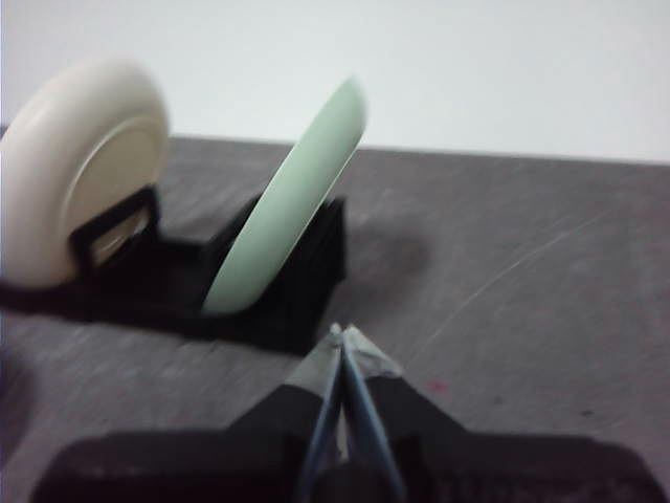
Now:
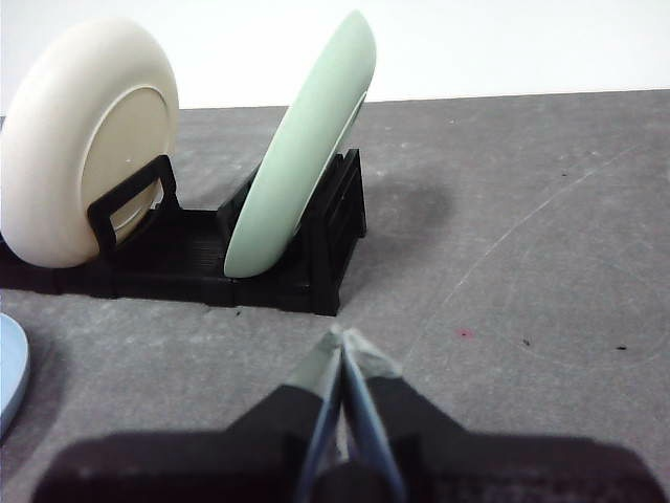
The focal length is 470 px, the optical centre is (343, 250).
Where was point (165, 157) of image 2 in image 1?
[152, 189]
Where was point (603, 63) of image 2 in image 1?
[578, 132]
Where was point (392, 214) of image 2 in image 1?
[372, 260]
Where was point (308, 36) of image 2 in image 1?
[302, 79]
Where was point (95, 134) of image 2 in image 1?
[89, 161]
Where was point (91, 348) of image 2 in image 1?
[61, 373]
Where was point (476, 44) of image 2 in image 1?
[461, 104]
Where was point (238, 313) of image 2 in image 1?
[213, 349]
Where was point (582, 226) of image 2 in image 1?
[553, 288]
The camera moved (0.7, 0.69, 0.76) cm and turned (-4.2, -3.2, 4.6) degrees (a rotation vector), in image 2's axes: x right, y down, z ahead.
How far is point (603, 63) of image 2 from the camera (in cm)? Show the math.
Same point in image 1: (578, 132)
Lens distortion: small
Without the rotation = (578, 132) rotated by (4.2, 3.2, -4.6) degrees = (605, 70)
Disparity in y = 70 - 63 = 7 px, too small to triangulate
Estimated depth: about 67.2 cm
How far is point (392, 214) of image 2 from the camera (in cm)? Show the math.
Same point in image 1: (372, 260)
Lens distortion: small
Without the rotation = (372, 260) rotated by (4.2, 3.2, -4.6) degrees = (398, 222)
Disparity in y = 222 - 214 = 8 px, too small to triangulate
Estimated depth: about 44.5 cm
